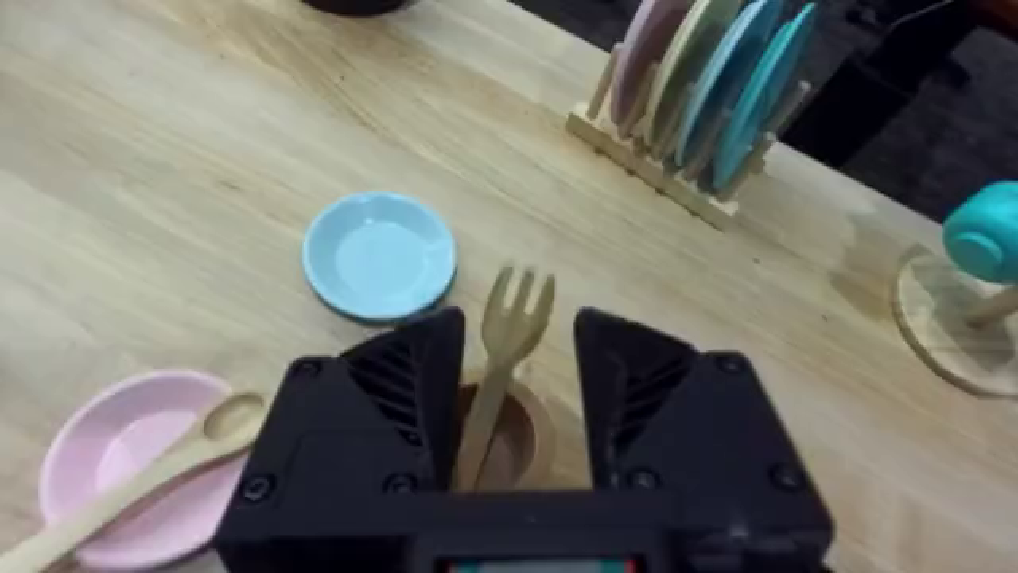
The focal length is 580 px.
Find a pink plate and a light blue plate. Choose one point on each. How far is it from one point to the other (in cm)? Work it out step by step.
Pink plate: pixel (118, 432), depth ≈ 24.6 cm
Light blue plate: pixel (379, 245), depth ≈ 31.7 cm
Gap across the image ≈ 12.5 cm
Depth gap = 31.7 − 24.6 = 7.1 cm
Distance = √(gap across the image² + depth gap²) = √(12.5² + 7.1²) = 14.4 cm
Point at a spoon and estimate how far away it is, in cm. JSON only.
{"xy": [220, 435], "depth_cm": 24.3}
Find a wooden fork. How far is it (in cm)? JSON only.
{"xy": [514, 327], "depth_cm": 22.3}
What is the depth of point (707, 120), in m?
0.332
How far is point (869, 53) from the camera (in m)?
1.153
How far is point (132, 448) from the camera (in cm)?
24.2
